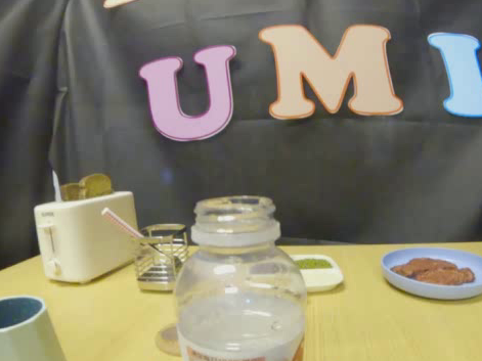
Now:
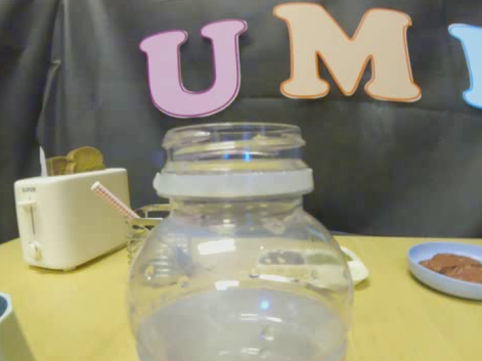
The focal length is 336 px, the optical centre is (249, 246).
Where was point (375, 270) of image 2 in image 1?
[351, 275]
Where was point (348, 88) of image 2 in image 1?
[332, 106]
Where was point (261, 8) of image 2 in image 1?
[248, 32]
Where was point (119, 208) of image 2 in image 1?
[126, 229]
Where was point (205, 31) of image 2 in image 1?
[198, 57]
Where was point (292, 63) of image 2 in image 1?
[279, 86]
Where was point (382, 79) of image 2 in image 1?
[364, 94]
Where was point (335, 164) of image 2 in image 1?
[322, 178]
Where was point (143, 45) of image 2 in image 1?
[142, 72]
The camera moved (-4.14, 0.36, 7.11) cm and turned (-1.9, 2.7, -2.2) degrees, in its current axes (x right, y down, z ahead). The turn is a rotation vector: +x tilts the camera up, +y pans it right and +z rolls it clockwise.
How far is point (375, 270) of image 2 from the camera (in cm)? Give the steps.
In image 1: (351, 275)
Lens distortion: too large to triangulate
Depth by eye ~ 46.4 cm
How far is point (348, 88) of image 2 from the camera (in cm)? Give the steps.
In image 1: (332, 106)
Lens distortion: too large to triangulate
Depth by eye ~ 67.4 cm
